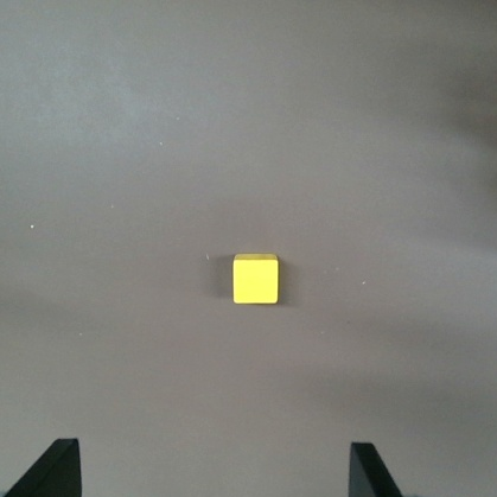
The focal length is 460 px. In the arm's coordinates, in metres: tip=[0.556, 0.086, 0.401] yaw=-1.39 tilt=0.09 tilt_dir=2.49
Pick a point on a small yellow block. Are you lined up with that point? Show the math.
Small yellow block: pixel (255, 279)
Spot straight below the gripper: (257, 283)
Offset right in the image: about -0.002 m
Offset up in the image: about 0.005 m
Image right, in the arm's axes = (cos(yaw), sin(yaw)) = (cos(-1.39), sin(-1.39)) = (0.180, -0.984)
Image up, in the arm's axes = (-sin(yaw), cos(yaw)) = (0.984, 0.180)
Move = offset right * image right + offset up * image up = -0.002 * (0.180, -0.984) + 0.005 * (0.984, 0.180) = (0.005, 0.003) m
Goal = tip + move = (0.556, 0.086) + (0.005, 0.003) = (0.561, 0.089) m
Length of the move = sqrt(0.005^2 + 0.003^2) = 0.006 m
Lined up (within 0.02 m)? 0.006 < 0.02, so yes
